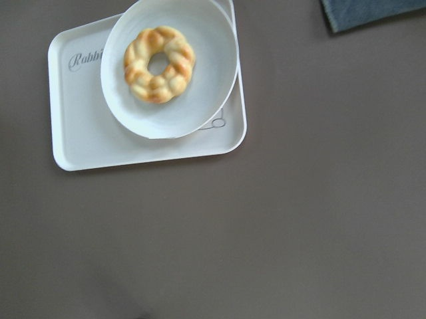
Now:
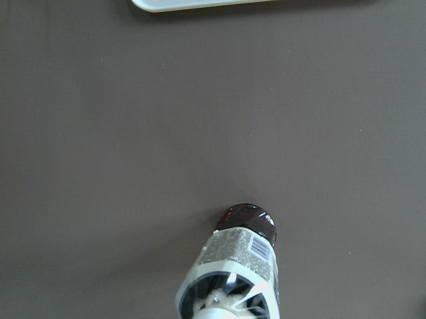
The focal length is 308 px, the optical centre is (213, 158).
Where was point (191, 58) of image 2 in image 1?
[101, 203]
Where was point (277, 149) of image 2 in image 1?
[164, 275]
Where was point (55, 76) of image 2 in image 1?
[16, 215]
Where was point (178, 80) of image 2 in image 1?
[94, 219]
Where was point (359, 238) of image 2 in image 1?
out of view
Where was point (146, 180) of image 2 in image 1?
[75, 298]
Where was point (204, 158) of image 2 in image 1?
[114, 281]
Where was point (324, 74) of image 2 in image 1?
[192, 215]
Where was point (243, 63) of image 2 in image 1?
[136, 206]
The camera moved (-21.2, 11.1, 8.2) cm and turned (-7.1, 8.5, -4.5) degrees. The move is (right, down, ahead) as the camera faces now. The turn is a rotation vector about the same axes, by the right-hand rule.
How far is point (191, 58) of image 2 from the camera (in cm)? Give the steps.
In image 1: (101, 203)
Lens distortion: small
Without the rotation = (101, 203) rotated by (7.1, -8.5, 4.5) degrees = (45, 155)
Disparity in x = 45 - 191 = -146 px
Pixels from centre = 45 - 213 = -168 px
Depth = (focal length · move right - pixels from centre · move ahead) / disparity = (308 · (-21.2) - (-168) · 8.2) / (-146) = (-6529.6 - (-1377.6)) / (-146) = -5152 / (-146) = 35.3 cm
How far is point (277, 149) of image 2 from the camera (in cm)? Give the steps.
In image 1: (164, 275)
Lens distortion: small
Without the rotation = (164, 275) rotated by (7.1, -8.5, 4.5) degrees = (111, 231)
Disparity in x = 111 - 277 = -166 px
Pixels from centre = 111 - 213 = -102 px
Depth = (focal length · move right - pixels from centre · move ahead) / disparity = (308 · (-21.2) - (-102) · 8.2) / (-166) = (-6529.6 - (-836.4)) / (-166) = -5693.2 / (-166) = 34.3 cm
